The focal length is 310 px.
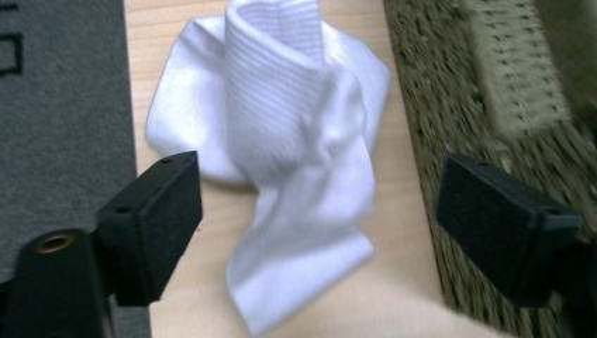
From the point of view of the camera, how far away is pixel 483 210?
3.12 inches

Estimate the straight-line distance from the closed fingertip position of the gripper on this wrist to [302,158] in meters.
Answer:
0.05

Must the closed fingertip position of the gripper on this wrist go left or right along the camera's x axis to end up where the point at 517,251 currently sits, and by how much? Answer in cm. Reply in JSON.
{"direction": "right", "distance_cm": 4.0}

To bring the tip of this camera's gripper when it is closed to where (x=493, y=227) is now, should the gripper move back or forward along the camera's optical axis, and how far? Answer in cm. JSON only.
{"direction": "back", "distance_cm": 3.5}

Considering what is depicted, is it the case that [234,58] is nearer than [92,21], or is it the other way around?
[234,58]

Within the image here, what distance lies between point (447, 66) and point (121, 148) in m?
0.84

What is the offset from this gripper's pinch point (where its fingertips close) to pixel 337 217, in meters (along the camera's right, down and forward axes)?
(0.010, 0.022, 0.043)

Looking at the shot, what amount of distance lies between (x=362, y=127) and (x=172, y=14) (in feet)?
0.48

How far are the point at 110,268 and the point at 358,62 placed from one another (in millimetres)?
159

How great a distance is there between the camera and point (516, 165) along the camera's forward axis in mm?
127

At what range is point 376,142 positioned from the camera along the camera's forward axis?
0.20 m

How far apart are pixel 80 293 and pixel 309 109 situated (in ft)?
0.43

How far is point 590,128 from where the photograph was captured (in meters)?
0.10

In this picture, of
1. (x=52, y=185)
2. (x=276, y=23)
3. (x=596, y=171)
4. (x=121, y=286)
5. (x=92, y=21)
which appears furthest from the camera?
(x=92, y=21)

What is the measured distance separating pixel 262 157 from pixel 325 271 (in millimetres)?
73

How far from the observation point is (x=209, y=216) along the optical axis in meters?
0.18

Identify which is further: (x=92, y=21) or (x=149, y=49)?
(x=92, y=21)

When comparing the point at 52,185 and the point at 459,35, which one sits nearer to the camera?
the point at 459,35

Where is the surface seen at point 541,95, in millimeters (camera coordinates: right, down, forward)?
(173, -53, 216)

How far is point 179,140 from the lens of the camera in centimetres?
18.1

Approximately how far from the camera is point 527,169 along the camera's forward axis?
0.12 m

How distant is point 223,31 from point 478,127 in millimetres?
153

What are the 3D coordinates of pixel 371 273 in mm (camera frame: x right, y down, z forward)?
(44, 64, 187)

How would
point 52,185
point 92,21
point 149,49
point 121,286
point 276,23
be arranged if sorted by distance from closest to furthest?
point 121,286
point 276,23
point 149,49
point 52,185
point 92,21

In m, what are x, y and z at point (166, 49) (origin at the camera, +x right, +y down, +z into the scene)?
(-0.086, -0.078, 0.198)

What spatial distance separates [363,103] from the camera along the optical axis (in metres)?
0.17

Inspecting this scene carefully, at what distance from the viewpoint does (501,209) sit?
0.239 feet
